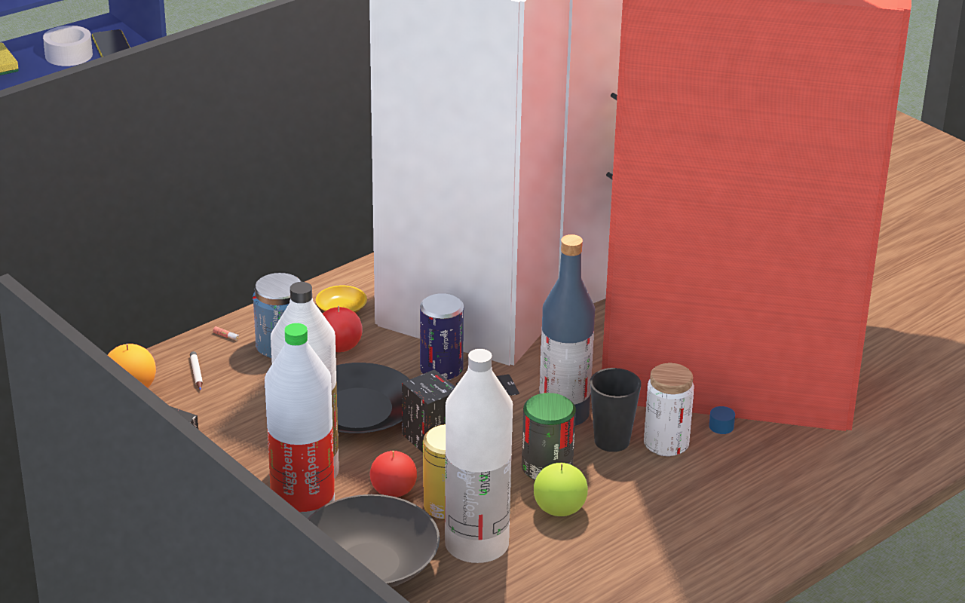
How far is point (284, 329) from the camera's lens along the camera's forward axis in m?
2.706

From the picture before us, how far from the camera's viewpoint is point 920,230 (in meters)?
3.546

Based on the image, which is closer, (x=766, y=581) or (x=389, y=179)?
(x=766, y=581)

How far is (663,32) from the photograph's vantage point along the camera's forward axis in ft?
9.074

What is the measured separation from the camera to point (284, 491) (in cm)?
280.6

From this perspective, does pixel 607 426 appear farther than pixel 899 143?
No

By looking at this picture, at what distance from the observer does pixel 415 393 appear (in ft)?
9.712

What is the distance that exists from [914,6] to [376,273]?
3.523m

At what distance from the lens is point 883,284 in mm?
3399

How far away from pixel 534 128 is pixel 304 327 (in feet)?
1.698

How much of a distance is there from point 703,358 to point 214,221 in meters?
0.951

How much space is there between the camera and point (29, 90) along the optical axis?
10.366 feet

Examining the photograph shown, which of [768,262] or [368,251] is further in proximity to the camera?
[368,251]

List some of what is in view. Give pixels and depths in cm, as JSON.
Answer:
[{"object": "jar", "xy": [669, 409], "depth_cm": 294.8}, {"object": "can", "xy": [442, 335], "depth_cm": 310.0}]

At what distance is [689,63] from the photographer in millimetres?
2784

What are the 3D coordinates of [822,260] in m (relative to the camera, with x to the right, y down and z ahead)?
(0.478, -0.058, 2.910)

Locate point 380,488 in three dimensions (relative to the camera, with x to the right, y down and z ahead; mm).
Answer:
(-143, 261, 2885)

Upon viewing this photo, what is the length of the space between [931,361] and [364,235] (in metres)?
1.101
